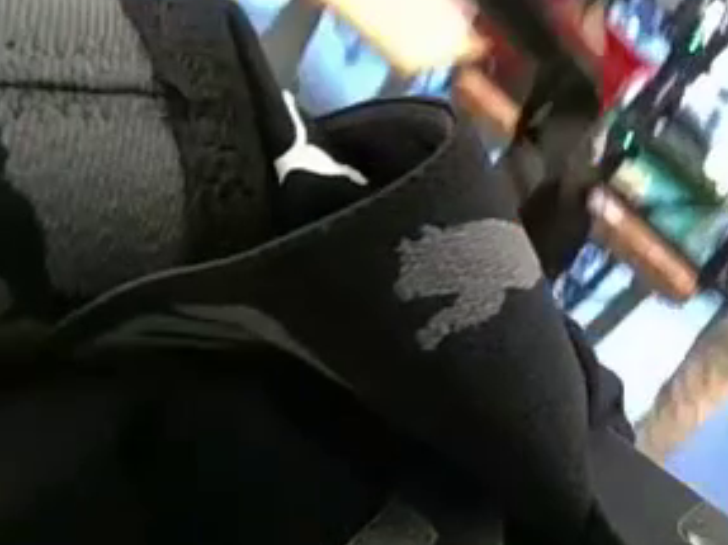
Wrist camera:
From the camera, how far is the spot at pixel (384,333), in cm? 7.6 centimeters or so.
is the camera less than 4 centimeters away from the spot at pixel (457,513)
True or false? False
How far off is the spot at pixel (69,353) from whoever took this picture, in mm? Approximately 91 millimeters.
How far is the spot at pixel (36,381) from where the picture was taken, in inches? Close to 3.6 inches.
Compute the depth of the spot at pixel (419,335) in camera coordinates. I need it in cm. 7.6 centimeters.
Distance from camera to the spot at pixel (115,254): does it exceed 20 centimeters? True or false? False
